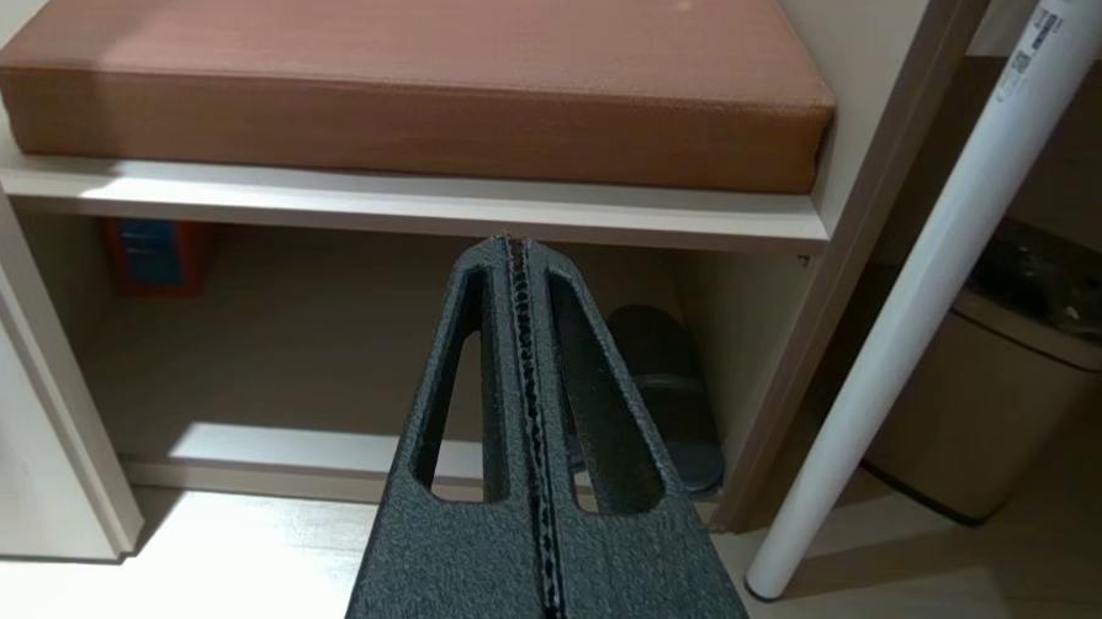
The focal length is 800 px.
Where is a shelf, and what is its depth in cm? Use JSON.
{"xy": [407, 211], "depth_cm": 64.5}
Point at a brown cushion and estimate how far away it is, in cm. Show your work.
Position in the image: (407, 32)
Endpoints: (31, 19), (813, 61)
Size in pixels = √((813 - 31)² + (61 - 19)²) = 783 px
True size ≈ 65.7 cm
Depth = focal length × true size / size in pixels = 800 × 65.7 / 783 = 67.1 cm
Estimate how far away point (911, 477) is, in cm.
92.1
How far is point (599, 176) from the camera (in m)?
0.664
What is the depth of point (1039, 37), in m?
0.433
